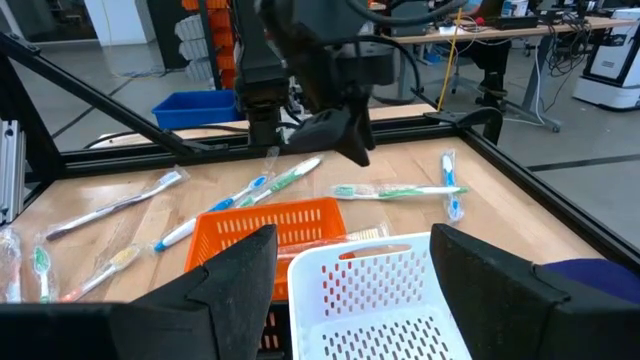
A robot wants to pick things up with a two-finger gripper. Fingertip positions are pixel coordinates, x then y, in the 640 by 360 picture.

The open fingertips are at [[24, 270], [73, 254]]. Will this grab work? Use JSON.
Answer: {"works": true}

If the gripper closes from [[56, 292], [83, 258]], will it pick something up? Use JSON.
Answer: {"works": false, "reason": "finger_hits_object"}

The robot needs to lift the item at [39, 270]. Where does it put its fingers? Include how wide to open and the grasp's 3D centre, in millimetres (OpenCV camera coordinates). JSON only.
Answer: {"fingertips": [[29, 291], [69, 273]], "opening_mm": 35, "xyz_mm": [-293, 108, 344]}

